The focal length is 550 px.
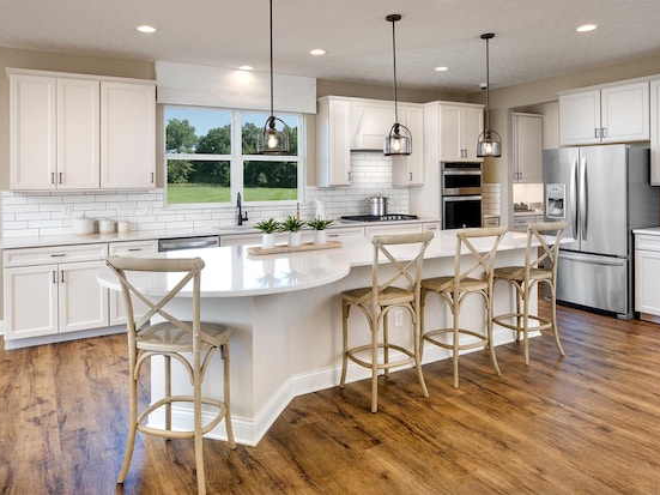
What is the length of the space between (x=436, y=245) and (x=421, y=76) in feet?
10.3

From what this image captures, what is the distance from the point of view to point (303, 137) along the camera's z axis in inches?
261

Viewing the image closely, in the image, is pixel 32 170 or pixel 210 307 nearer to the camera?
pixel 210 307

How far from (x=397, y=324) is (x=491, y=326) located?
68 cm

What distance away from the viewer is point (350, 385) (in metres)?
3.70

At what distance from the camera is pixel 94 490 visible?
95.8 inches

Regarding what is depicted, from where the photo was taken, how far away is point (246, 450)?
2.79 metres

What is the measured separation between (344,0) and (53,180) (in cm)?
303

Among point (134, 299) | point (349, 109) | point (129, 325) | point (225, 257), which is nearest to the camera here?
point (129, 325)

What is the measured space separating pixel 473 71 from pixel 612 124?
159cm

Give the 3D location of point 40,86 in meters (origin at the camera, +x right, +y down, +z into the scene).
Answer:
(-2.53, -1.40, 4.90)

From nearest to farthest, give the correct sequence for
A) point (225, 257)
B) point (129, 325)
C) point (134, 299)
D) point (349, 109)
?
point (129, 325) → point (225, 257) → point (134, 299) → point (349, 109)

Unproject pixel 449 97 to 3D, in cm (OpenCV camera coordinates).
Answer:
(169, -211, 774)

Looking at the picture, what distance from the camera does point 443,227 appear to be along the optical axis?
685 centimetres

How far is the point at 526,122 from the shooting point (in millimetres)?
7898

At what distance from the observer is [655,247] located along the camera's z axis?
17.0ft

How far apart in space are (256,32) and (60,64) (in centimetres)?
200

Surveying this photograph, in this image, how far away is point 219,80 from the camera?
5.89 metres

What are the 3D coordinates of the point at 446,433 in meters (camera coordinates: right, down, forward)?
(0.62, 0.99, 2.93)

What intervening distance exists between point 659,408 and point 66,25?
4.97 meters

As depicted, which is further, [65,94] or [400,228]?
[400,228]

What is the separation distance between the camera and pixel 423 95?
7.44 meters
